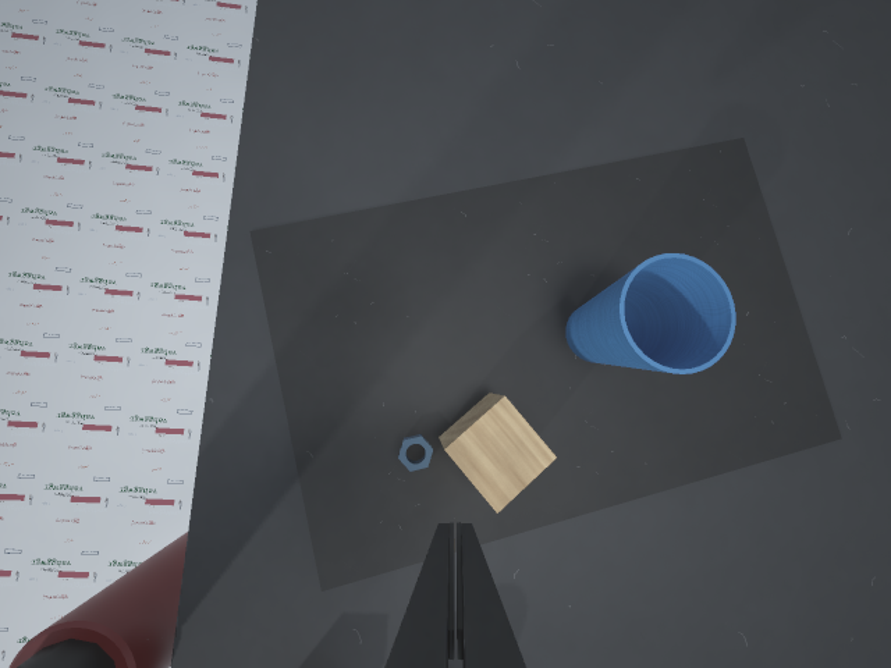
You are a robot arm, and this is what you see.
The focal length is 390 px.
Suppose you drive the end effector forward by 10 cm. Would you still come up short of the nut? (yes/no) yes
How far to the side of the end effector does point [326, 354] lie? 11.1 cm to the left
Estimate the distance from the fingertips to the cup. approximately 25.6 cm
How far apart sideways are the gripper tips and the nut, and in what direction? 2.8 cm to the left
